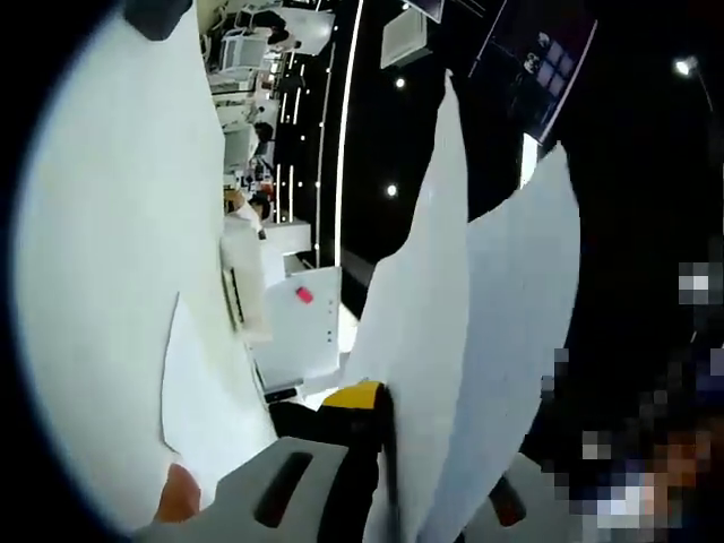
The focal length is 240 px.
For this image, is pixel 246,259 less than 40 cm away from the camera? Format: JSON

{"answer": false}

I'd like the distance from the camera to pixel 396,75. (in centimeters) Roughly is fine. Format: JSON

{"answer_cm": 261}

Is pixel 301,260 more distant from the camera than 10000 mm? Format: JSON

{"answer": false}

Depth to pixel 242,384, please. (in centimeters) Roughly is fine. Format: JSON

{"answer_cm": 56}

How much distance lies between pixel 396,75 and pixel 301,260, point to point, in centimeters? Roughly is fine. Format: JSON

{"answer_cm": 473}

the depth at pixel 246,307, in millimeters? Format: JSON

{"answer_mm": 813}

